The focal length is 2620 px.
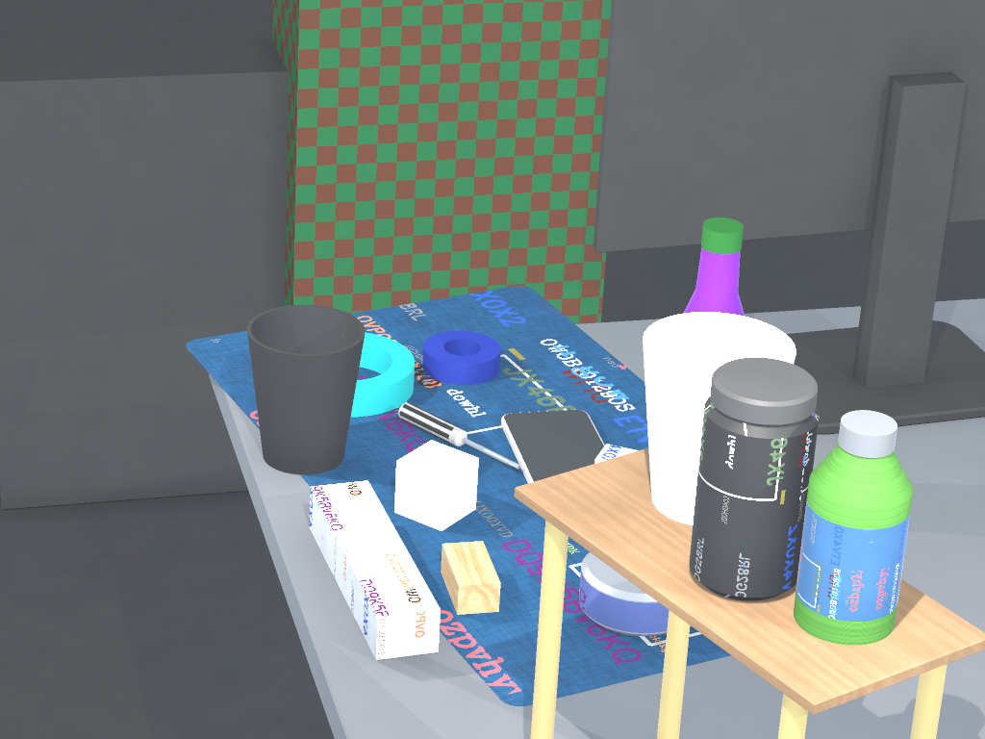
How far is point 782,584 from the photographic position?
1.448m

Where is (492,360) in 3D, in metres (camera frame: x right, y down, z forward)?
(0.000, -0.008, 2.197)

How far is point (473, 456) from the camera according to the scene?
198.6cm

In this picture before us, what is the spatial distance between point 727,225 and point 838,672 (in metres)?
0.606

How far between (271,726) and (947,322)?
3.588 feet

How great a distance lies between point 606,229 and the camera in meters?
2.089

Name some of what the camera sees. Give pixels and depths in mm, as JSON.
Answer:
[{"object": "box", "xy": [374, 571], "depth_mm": 1843}]

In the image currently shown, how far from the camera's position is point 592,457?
2.073m

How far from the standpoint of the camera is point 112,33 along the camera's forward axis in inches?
135.00

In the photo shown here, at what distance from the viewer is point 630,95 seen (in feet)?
6.701

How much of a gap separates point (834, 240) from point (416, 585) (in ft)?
9.058

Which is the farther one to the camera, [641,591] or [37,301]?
[37,301]

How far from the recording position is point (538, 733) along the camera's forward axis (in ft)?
5.283

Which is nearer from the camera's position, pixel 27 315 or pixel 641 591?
pixel 641 591

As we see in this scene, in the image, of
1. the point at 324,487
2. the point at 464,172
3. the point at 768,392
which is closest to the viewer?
the point at 768,392

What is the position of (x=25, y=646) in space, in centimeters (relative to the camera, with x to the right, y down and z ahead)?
(-57.4, 34.0, 321.4)

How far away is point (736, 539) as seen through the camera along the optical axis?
1.431m

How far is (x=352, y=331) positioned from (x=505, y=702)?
39.4 centimetres
